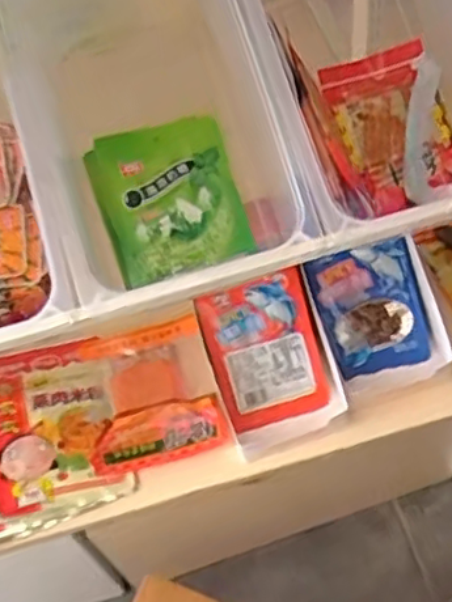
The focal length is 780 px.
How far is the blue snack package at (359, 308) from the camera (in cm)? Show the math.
Opposite edges: (348, 249), (382, 371)
Real size: about 13.8 cm
Size in pixels = sqrt((382 - 348)^2 + (371 - 249)^2) = 127 px
Distance from the camera = focal length * real size / size in pixels = 780 * 13.8 / 127 = 84.8 cm
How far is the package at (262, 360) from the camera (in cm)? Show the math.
Opposite edges: (243, 283), (287, 419)
Real size: about 15.2 cm
Size in pixels = sqrt((287 - 243)^2 + (419 - 283)^2) = 143 px
Distance from the camera = focal length * real size / size in pixels = 780 * 15.2 / 143 = 82.9 cm
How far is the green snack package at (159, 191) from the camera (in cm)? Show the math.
Opposite edges: (146, 127), (193, 270)
Real size: about 13.5 cm
Size in pixels = sqrt((193 - 146)^2 + (270 - 127)^2) = 151 px
Distance from the camera = focal length * real size / size in pixels = 780 * 13.5 / 151 = 69.7 cm
